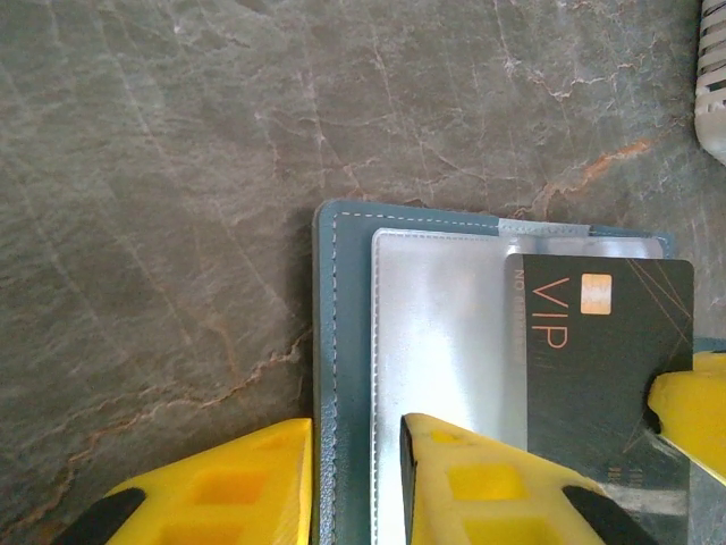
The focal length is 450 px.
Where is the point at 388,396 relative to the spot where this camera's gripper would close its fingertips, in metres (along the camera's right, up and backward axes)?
(0.006, 0.007, -0.007)

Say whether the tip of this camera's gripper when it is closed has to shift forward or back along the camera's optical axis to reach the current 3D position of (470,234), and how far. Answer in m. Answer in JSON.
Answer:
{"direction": "forward", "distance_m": 0.020}

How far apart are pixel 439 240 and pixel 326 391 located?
1.75 inches

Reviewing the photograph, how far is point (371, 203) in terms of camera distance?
0.324 ft

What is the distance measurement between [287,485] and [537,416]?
0.082m

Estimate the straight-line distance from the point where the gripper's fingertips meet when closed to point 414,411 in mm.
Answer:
16

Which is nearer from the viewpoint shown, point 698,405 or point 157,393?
point 157,393

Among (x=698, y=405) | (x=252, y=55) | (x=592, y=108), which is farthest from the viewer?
(x=592, y=108)

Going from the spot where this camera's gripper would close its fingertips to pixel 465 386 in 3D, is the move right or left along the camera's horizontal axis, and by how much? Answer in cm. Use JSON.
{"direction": "right", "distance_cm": 2.6}

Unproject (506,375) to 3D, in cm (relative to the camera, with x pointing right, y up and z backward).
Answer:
(4.0, -2.7, -11.8)

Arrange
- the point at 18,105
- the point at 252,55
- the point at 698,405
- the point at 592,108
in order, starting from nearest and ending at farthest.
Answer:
the point at 18,105 < the point at 252,55 < the point at 698,405 < the point at 592,108

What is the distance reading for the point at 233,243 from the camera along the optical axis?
0.088 metres

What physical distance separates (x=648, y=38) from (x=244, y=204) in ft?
0.636

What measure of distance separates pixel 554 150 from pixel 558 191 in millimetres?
14

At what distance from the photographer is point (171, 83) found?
0.082 metres

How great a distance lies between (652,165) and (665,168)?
0.012m

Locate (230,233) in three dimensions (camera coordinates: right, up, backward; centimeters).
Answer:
(-2.5, 0.8, -8.7)

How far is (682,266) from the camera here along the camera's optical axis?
0.404 ft

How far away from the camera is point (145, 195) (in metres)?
0.079

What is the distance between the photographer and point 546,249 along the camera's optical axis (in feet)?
0.422

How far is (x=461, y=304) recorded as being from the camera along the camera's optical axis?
0.365 ft

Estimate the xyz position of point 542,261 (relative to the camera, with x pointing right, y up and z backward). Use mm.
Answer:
(51, 3, -122)

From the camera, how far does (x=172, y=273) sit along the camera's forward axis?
8.1 cm

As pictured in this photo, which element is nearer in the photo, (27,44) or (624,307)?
(27,44)

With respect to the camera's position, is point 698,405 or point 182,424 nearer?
point 182,424

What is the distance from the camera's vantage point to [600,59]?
0.164 m
